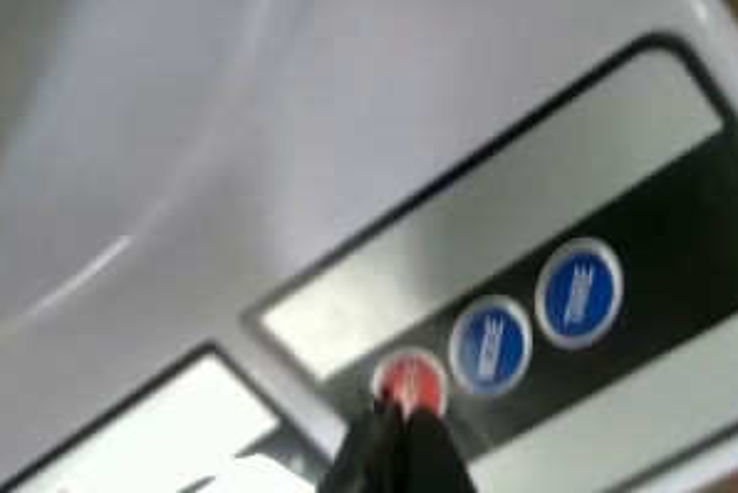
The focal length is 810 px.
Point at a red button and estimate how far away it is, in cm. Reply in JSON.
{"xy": [409, 377], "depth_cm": 11.3}
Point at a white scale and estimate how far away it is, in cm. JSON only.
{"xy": [508, 105], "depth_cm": 9.9}
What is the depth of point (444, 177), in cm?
10.2
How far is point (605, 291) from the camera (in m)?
0.106
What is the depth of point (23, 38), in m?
0.092
